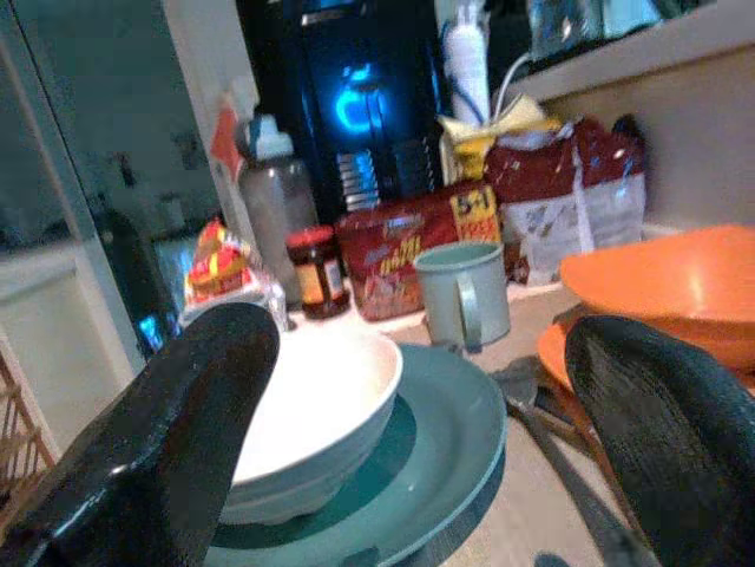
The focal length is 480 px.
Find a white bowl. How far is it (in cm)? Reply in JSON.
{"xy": [307, 414], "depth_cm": 31.1}
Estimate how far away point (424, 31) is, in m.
0.677
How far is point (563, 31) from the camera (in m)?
0.708
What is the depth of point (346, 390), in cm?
30.4
